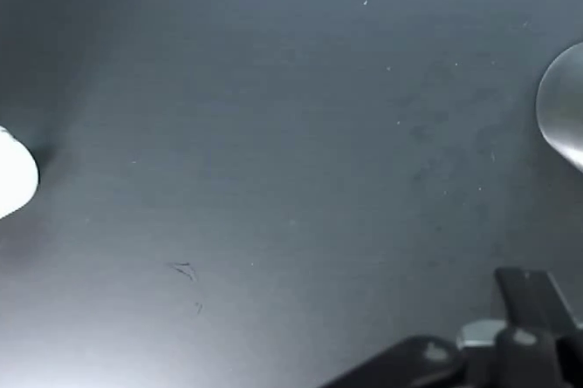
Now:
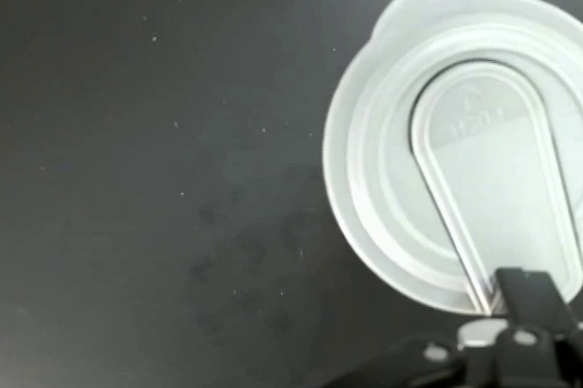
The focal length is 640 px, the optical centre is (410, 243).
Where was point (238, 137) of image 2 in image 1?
[438, 71]
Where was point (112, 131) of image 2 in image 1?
[342, 79]
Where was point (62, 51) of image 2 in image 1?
[297, 22]
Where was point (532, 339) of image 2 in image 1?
on the gripper
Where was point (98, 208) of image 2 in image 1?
[338, 140]
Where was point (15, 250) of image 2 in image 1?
[282, 179]
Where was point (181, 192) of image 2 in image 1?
[398, 120]
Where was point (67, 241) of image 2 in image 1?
[319, 167]
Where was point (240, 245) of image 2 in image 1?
[446, 156]
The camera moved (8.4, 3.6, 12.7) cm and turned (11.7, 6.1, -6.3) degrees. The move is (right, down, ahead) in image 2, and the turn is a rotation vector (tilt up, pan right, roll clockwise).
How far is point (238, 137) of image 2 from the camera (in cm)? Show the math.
Match in image 1: (438, 71)
Lens distortion: small
Corrected for the turn = (438, 71) rotated by (-11.7, -6.1, 6.3) degrees = (381, 206)
Parallax in x = 381 - 238 = 143 px
Pixels from centre = 381 - 410 = -29 px
Depth = (focal length * move right - pixels from centre * move ahead) / parallax = (640 * 8.4 - (-29) * 12.7) / 143 = (5376 - (-368.3)) / 143 = 5744.3 / 143 = 40.2 cm
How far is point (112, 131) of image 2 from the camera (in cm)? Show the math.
Match in image 1: (342, 79)
Lens distortion: small
Corrected for the turn = (342, 79) rotated by (-11.7, -6.1, 6.3) degrees = (286, 202)
Parallax in x = 286 - 112 = 174 px
Pixels from centre = 286 - 410 = -124 px
Depth = (focal length * move right - pixels from centre * move ahead) / parallax = (640 * 8.4 - (-124) * 12.7) / 174 = (5376 - (-1574.8)) / 174 = 6950.8 / 174 = 39.9 cm
